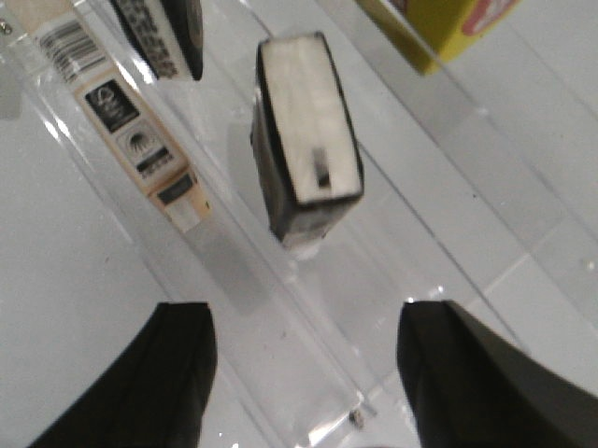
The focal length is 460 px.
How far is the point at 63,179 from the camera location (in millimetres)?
285

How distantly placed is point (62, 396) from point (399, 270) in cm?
20.7

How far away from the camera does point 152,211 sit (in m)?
0.283

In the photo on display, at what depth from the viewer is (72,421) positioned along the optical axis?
0.246ft

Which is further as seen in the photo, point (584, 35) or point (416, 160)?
point (584, 35)

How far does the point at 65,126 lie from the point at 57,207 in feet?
0.171

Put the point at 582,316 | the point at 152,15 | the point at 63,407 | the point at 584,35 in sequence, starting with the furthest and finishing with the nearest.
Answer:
the point at 584,35
the point at 582,316
the point at 63,407
the point at 152,15

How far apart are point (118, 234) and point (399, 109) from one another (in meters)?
0.200

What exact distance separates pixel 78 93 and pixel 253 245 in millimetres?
129

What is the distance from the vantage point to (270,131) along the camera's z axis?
143 mm

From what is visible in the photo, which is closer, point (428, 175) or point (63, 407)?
point (63, 407)

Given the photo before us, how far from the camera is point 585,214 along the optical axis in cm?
30.6

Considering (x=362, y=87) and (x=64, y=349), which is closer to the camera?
(x=64, y=349)

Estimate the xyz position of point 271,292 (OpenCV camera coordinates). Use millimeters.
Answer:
(-15, 48, 279)

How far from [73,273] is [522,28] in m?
0.346

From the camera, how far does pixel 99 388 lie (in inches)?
3.26

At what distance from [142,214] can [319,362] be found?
5.47 inches

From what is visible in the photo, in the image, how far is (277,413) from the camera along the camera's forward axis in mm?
264

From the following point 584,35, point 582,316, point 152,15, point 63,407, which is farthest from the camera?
point 584,35

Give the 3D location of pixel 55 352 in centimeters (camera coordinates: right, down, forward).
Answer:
(-13.6, 7.9, 26.2)

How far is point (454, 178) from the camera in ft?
1.002

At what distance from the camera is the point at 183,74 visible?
8.32 inches

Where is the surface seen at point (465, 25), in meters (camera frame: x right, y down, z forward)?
(0.049, -0.054, 0.134)
